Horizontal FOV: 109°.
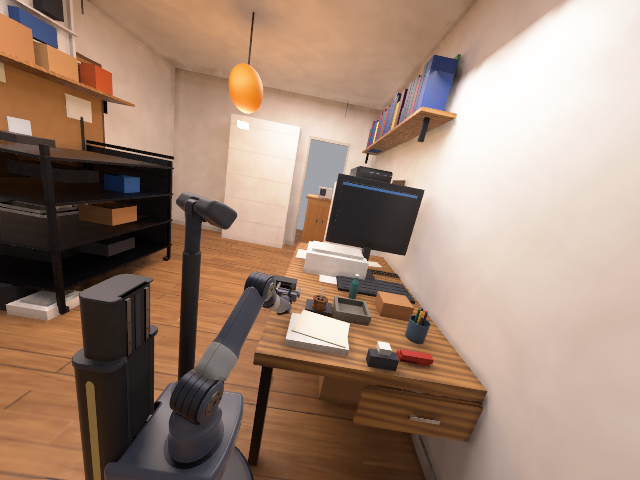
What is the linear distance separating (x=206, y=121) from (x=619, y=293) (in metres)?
5.542

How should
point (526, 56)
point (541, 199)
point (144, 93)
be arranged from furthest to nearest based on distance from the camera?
point (144, 93), point (526, 56), point (541, 199)

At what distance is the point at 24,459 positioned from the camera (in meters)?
1.074

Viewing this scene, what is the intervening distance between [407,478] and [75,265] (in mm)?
3275

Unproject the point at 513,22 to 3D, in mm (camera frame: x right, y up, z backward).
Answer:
(1091, 1227, -1294)

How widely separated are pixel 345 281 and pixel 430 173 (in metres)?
1.177

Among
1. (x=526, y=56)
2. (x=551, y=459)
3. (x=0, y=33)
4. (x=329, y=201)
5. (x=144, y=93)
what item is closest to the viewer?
(x=551, y=459)

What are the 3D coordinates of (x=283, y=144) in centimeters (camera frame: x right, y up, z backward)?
(-67.7, 177.1, -425.4)

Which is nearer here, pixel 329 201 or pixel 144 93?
pixel 144 93

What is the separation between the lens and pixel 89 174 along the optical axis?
92.21 inches

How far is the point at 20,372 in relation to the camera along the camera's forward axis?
4.738 feet

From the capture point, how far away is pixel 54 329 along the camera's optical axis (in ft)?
5.907

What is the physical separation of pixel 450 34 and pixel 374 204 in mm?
1738

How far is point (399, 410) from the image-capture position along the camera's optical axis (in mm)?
1040

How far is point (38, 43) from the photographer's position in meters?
2.180

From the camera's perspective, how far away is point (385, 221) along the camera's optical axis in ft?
6.341

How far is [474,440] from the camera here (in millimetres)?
1046

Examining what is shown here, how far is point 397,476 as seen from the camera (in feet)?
4.215

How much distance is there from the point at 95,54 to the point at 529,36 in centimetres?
445.1

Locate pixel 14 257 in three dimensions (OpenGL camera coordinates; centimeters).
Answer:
(-295.8, -16.9, -222.0)

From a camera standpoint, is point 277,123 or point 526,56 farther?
point 277,123

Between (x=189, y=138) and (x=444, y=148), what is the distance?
15.571ft
